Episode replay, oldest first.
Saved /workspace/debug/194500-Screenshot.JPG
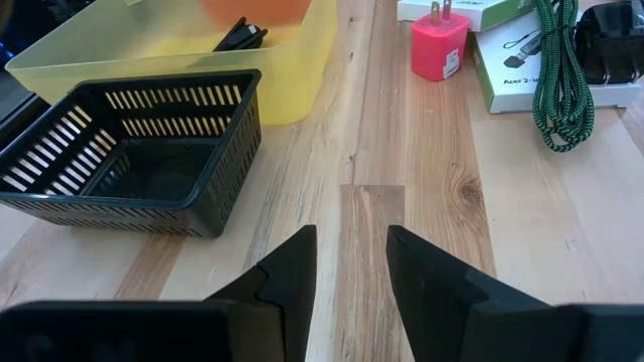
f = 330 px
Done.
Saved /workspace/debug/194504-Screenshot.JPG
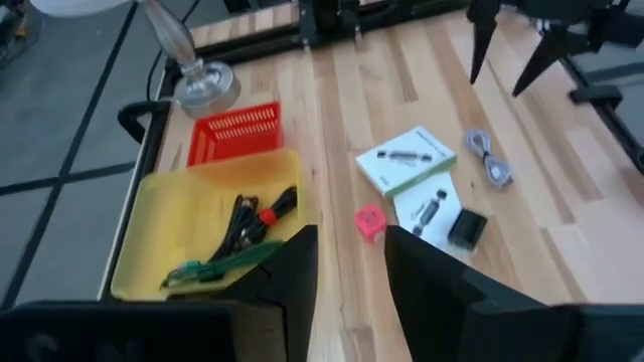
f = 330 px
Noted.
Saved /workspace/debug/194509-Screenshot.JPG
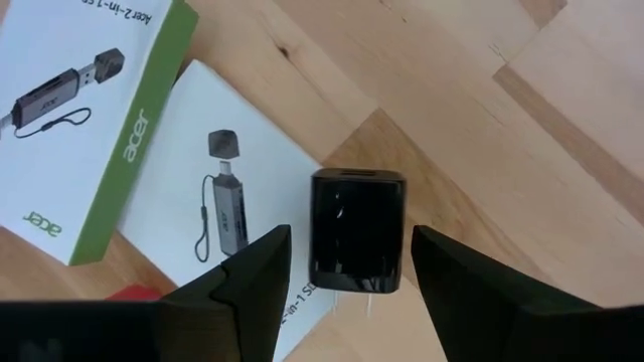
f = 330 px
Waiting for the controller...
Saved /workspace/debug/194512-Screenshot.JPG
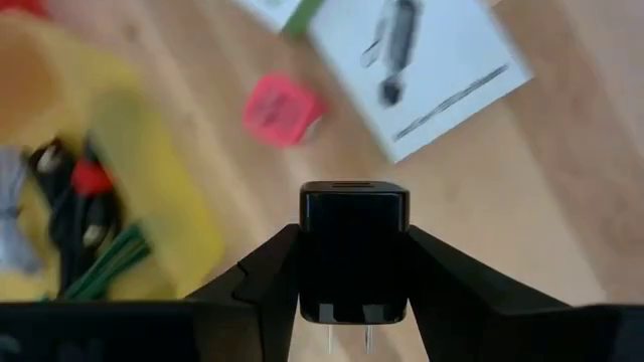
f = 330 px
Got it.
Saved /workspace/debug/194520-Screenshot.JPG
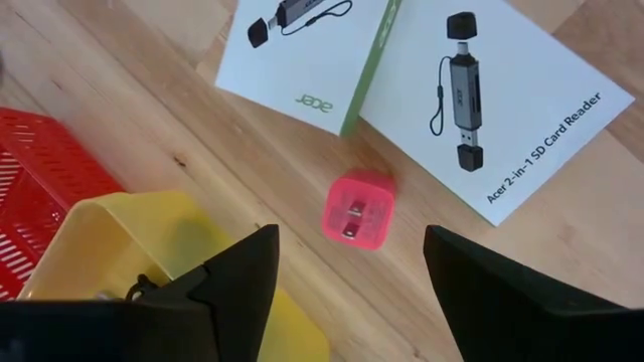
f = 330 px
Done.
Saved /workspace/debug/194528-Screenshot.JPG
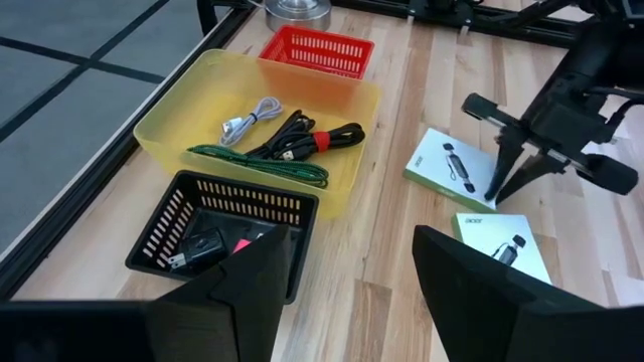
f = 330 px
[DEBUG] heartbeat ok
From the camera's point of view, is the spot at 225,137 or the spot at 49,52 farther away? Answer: the spot at 49,52
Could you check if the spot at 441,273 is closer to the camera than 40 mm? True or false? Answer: false
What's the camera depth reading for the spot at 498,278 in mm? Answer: 69 mm
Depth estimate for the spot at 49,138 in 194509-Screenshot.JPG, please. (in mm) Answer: 133 mm
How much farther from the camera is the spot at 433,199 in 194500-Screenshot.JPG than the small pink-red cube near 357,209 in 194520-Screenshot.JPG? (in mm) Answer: 26 mm
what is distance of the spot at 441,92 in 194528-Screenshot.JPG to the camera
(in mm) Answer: 529 mm
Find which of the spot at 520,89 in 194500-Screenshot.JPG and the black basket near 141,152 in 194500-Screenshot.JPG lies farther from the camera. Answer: the black basket near 141,152 in 194500-Screenshot.JPG
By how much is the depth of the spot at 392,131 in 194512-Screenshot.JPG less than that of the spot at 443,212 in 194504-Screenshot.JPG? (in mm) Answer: 235 mm
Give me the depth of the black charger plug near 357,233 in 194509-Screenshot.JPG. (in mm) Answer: 106 mm
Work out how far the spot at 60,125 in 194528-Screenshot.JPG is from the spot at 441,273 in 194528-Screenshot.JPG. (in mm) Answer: 2060 mm
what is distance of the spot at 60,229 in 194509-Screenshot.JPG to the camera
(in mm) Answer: 129 mm
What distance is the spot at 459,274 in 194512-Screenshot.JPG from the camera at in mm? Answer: 70 mm
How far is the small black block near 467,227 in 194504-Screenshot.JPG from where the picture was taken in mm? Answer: 373 mm
